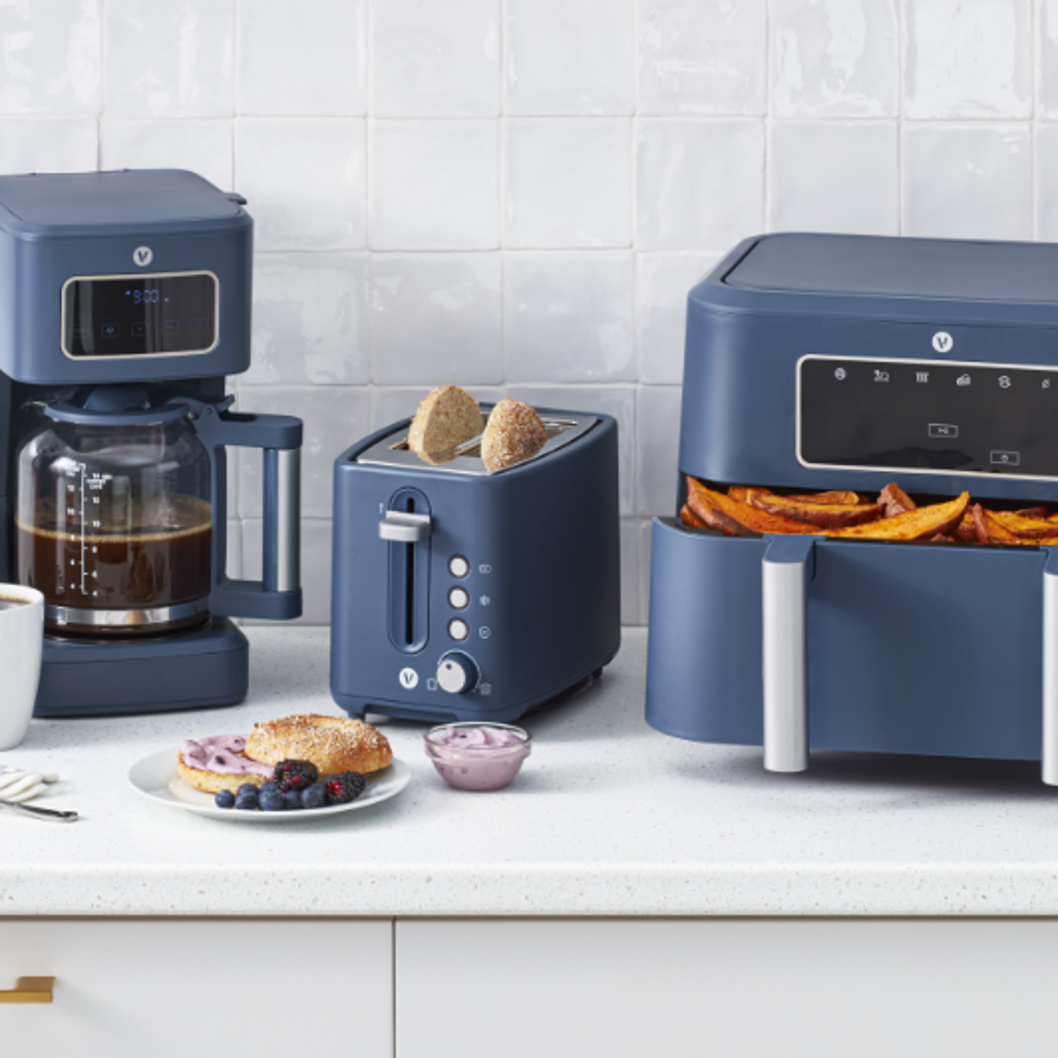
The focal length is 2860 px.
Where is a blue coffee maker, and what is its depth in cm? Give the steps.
Pixel: (122, 432)
Endpoints: (90, 174), (158, 710)
Size in pixels = √((158 - 90)² + (710 - 174)²) = 540 px
Physical size ≈ 35.2 cm
Distance from the camera = focal length · physical size / size in pixels = 2860 · 35.2 / 540 = 186.4 cm
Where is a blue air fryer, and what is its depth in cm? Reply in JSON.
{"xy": [999, 438], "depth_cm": 169.8}
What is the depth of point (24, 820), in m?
1.678
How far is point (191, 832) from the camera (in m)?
1.661
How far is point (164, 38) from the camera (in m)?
2.056
